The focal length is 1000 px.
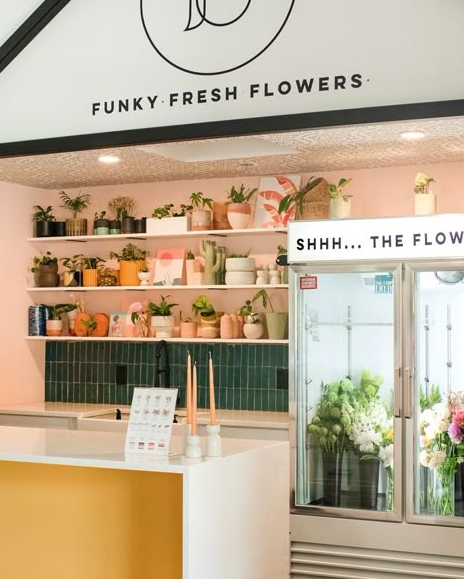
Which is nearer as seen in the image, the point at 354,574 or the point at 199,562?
the point at 199,562

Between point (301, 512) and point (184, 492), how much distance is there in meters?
2.04

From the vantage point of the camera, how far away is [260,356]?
7.80m

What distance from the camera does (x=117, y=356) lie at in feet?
27.5

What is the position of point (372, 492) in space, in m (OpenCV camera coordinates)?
(0.88, 1.27, 6.37)

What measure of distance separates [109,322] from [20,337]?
29.5 inches

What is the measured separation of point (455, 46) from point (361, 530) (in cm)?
292

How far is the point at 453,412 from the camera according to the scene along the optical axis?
6.15 m

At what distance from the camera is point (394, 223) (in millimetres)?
6155

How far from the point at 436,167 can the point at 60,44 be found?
2.74 metres

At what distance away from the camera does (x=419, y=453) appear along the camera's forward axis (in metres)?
6.20

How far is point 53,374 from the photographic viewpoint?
8.65 metres

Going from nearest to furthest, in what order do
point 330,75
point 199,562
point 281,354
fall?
point 199,562
point 330,75
point 281,354

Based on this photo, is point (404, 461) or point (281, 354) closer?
point (404, 461)

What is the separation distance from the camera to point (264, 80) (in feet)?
19.3

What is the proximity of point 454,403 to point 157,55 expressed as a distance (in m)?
2.83

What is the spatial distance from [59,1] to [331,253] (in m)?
2.46

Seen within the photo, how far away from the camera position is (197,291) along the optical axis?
8.09 metres

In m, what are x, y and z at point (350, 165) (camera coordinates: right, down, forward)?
(0.85, -0.89, 7.19)

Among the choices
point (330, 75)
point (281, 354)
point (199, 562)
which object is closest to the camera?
point (199, 562)

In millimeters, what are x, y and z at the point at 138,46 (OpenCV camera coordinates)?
(-596, -1549, 6323)

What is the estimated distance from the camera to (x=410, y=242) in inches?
241
